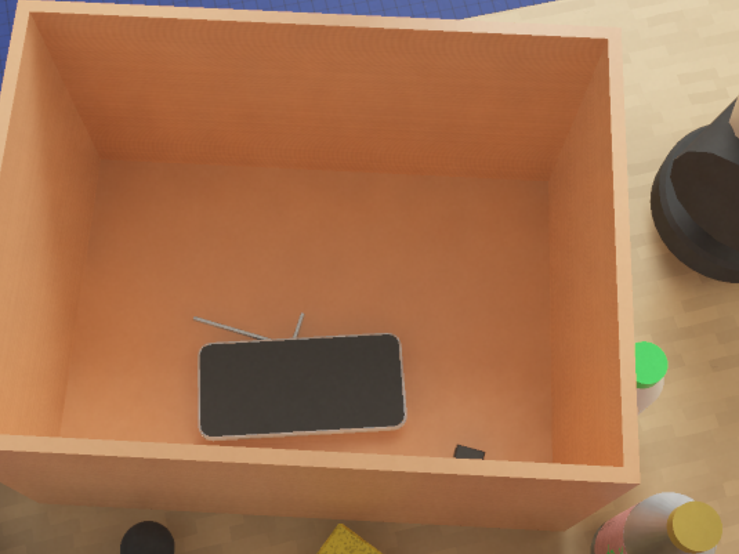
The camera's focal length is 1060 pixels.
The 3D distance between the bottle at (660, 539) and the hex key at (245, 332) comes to 356 mm.
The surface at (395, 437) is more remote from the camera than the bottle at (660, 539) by 160 mm.
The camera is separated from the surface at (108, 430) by 821 mm.
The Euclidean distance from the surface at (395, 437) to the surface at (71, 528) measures 256 mm.
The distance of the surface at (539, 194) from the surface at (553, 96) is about 142 mm.
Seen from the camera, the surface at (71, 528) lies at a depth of 797 mm.
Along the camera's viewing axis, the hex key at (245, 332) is 847 mm out.
